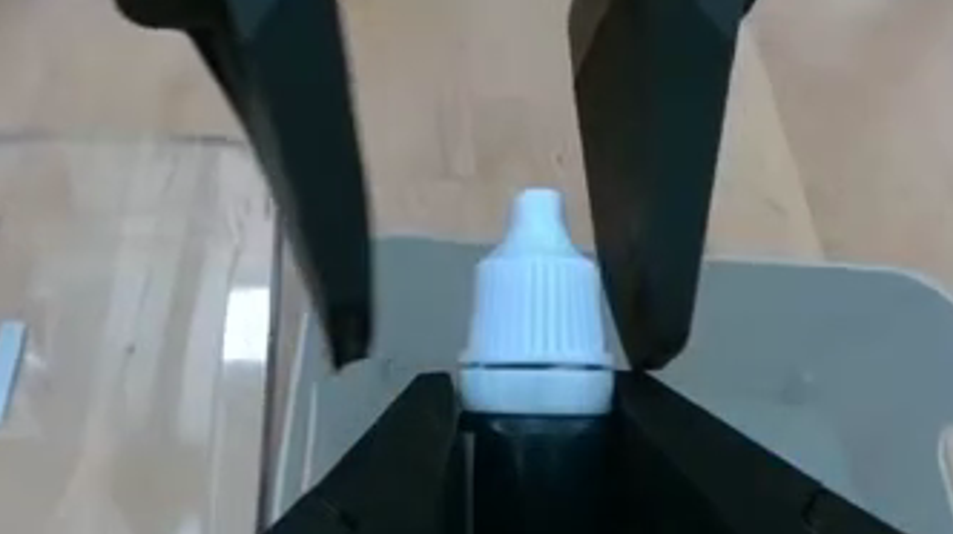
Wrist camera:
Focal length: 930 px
How wide should I open the fingers to get around the white cap? (Unit: centimetres)
Answer: To fit around the white cap, the fingers should spread 1.4 centimetres.
